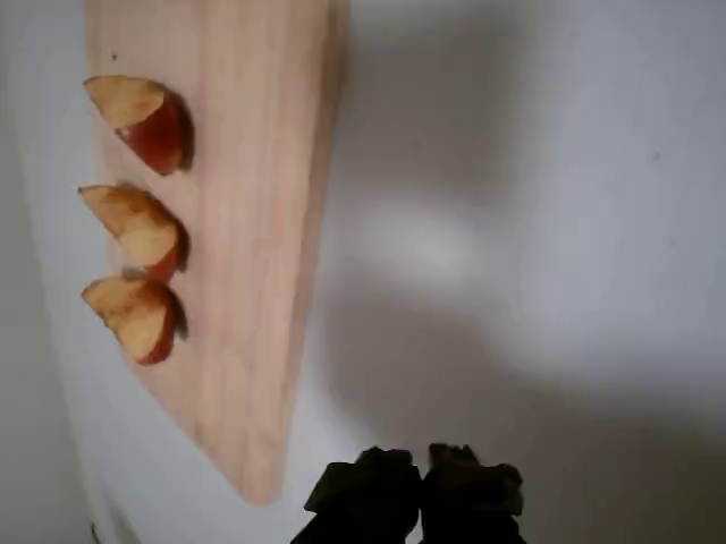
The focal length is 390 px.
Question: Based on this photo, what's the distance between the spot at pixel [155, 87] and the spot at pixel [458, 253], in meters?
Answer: About 0.094 meters, straight-line.

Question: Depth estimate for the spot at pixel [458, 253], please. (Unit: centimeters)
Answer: About 8.7 centimeters from the camera.

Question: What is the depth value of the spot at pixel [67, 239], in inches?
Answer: Looks like 9.7 inches.

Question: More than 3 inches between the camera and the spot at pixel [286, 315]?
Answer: Yes.

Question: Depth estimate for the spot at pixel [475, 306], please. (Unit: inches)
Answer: 3.5 inches from the camera.

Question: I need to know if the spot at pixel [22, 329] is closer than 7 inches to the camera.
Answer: No.

